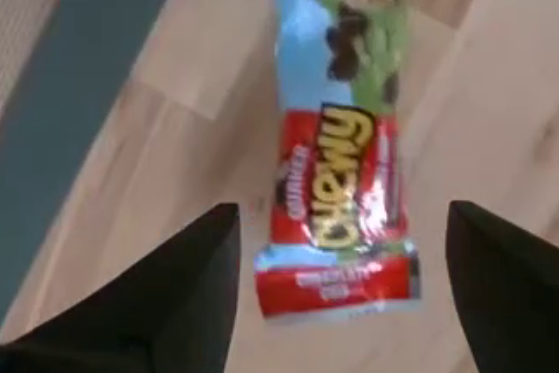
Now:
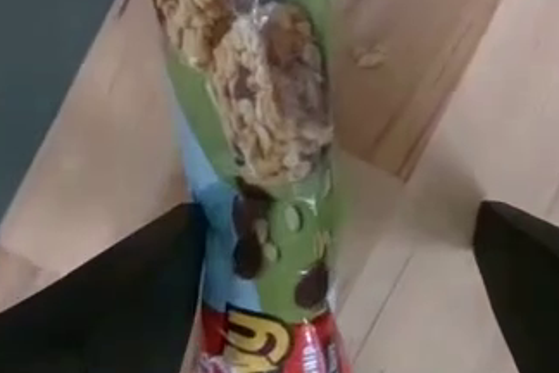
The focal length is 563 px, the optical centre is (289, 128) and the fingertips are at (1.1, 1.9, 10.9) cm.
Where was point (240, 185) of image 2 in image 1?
[341, 12]
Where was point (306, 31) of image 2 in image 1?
out of view
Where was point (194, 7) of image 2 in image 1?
out of view
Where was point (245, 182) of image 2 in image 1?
[348, 7]
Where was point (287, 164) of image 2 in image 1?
out of view
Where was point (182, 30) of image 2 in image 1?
out of view
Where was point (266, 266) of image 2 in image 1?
[360, 71]
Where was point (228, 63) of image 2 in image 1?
out of view
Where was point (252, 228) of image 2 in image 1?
[350, 42]
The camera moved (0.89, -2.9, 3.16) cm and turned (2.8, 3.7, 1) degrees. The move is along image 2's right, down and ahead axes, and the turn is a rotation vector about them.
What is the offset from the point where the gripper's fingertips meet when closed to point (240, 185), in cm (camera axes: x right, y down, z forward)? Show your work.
Same point in image 1: (341, 12)
Lens distortion: small
Corrected for the turn = (341, 12) rotated by (-2.8, -3.7, -1) degrees = (302, 40)
Parallax in y = 40 - 185 = -145 px
Pixels from centre = 40 - 128 = -88 px
Depth = (focal length × move down - pixels from centre × move ahead) / parallax = (563 × (-2.9) - (-88) × 3.16) / (-145) = (-1632.7 - (-278.08)) / (-145) = -1354.62 / (-145) = 9.3 cm
Right of the camera = (x - centre x) × depth / focal length = (240 - 289) × 9.3 / 563 = -0.8 cm
Down from the camera = (y - centre y) × depth / focal length = (185 - 128) × 9.3 / 563 = 0.9 cm
From the fingertips = (right, down, depth) - fingertips = (-0.8, 0.9, 9.3) - (1.1, 1.9, 10.9) = (-1.9, -1.0, -1.6) cm
Would the fingertips close on that exact spot? maybe
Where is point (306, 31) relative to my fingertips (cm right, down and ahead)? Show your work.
Same point in image 1: out of view, so can't triangulate
Depth ≈ 9.1 cm
Right of the camera = (x - centre x) × depth / focal length = (306 - 289) × 9.1 / 563 = 0.3 cm
Down from the camera = (y - centre y) × depth / focal length = (31 - 128) × 9.1 / 563 = -1.6 cm
From the fingertips = (right, down, depth) - fingertips = (0.3, -1.6, 9.1) - (1.1, 1.9, 10.9) = (-0.8, -3.5, -1.8) cm
Would the fingertips close on that exact spot? no
